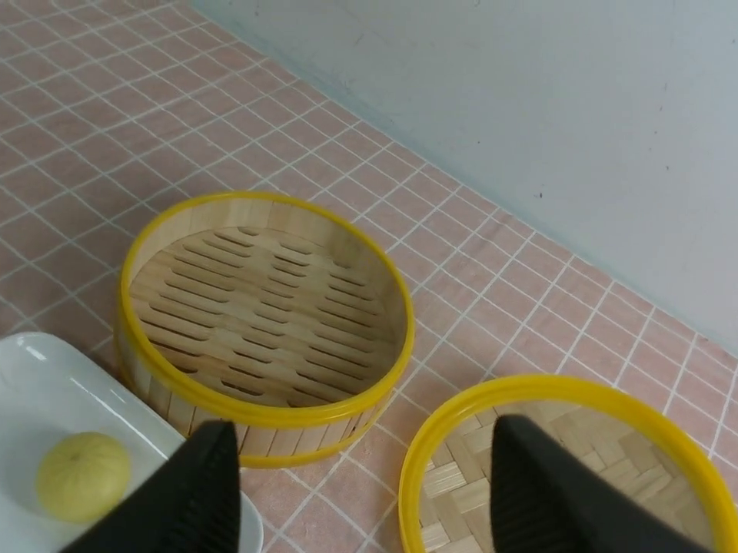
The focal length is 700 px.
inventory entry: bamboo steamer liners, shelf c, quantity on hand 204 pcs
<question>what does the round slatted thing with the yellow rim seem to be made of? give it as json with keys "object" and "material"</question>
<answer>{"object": "round slatted steamer", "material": "bamboo or wood"}</answer>
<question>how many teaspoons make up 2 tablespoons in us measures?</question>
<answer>2 tablespoons is 6 teaspoons.</answer>
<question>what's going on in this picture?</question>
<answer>a gripper is hovering over a pinkish tiled surface with a bamboo steamer, its woven lid, and a white tray holding a pale yellow-green lump.</answer>
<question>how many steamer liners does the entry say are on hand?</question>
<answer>the entry lists 204 pcs on hand.</answer>
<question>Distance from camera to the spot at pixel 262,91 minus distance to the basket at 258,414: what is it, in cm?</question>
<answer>37.0</answer>
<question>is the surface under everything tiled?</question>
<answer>yes, it's covered in pinkish-brown tiles.</answer>
